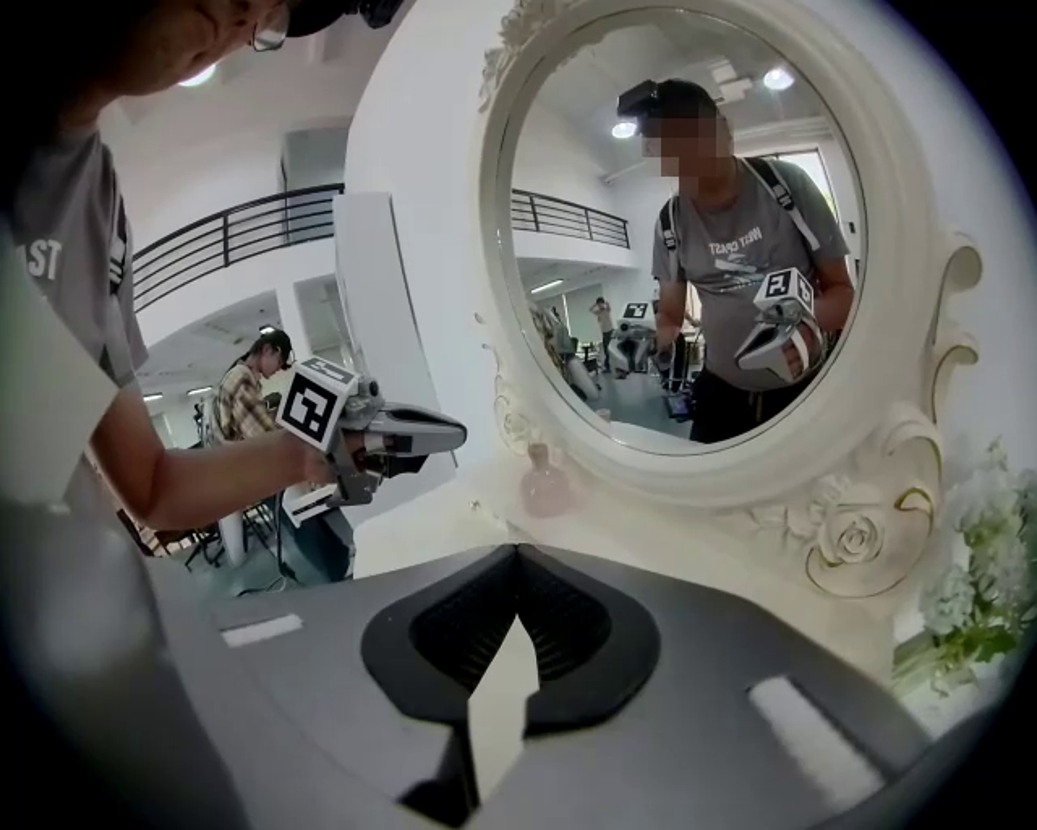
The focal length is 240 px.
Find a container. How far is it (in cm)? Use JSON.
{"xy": [548, 483], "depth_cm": 36.7}
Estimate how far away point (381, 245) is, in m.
0.86
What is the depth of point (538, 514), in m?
0.37
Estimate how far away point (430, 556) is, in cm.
42.9
